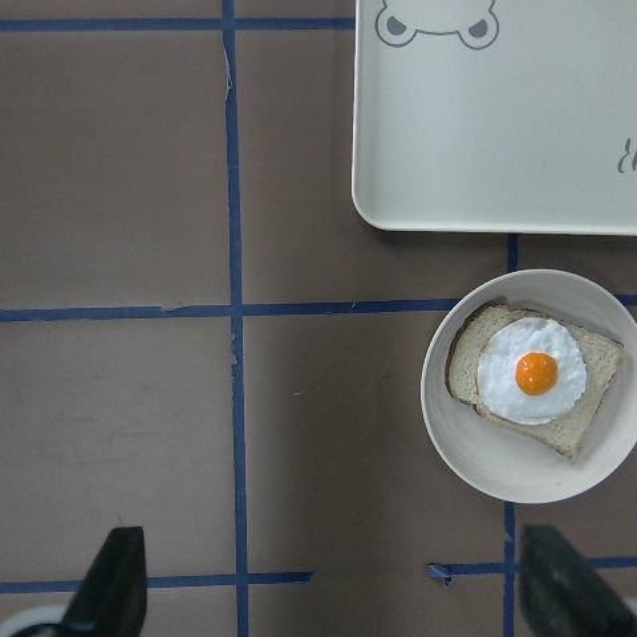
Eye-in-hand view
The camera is 52.9 cm above the table.
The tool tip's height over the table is 37.4 cm.
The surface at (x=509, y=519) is 0.0 cm above the table.
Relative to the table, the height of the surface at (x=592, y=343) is 2.0 cm.
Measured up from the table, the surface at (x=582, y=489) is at 2.8 cm.
